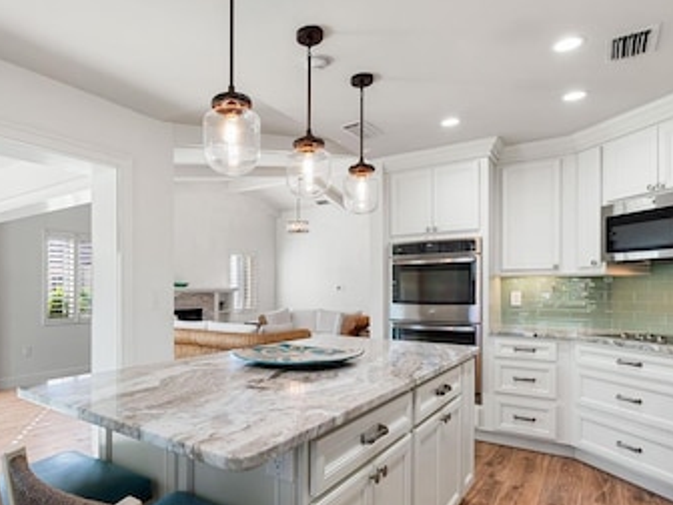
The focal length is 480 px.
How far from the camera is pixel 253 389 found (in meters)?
1.52

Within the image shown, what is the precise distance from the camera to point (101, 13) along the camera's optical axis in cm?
196

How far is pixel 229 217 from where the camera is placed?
378 inches

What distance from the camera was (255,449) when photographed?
3.18 ft

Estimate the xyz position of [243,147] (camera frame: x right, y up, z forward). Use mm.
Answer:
(-387, 411, 1903)

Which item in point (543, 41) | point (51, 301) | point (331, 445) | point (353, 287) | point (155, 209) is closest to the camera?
point (331, 445)

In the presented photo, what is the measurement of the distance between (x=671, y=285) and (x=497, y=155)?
58.9 inches

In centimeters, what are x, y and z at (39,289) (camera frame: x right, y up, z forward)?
(-386, -48, 563)

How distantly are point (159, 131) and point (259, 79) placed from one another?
93 cm

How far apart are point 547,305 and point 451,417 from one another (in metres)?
2.24

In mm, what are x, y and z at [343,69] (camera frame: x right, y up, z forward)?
(4, 952, 2648)

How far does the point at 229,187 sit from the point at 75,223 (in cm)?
317

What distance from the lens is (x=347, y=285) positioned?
33.1 feet

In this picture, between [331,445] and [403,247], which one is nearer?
[331,445]

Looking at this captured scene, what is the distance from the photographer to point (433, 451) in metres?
2.08

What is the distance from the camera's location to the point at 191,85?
8.81ft

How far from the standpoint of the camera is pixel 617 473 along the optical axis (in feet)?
10.9

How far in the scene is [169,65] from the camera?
8.00 ft

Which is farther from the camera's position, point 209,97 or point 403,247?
point 403,247

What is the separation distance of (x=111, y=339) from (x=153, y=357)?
31 centimetres

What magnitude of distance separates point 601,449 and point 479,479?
823 mm

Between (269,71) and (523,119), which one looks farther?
(523,119)

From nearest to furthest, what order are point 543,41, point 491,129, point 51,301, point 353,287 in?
1. point 543,41
2. point 491,129
3. point 51,301
4. point 353,287
